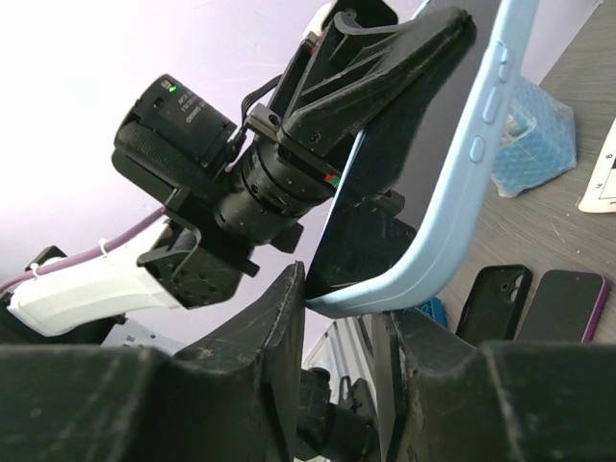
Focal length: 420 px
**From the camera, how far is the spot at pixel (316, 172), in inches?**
8.1

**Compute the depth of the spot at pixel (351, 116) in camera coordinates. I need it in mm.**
164

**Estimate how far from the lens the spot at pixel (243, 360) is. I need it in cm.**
7.1

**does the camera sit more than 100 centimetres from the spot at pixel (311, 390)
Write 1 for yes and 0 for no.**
0

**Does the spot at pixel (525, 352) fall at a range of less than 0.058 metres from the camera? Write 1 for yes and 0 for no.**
1

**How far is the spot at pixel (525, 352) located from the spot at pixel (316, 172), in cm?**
17.8

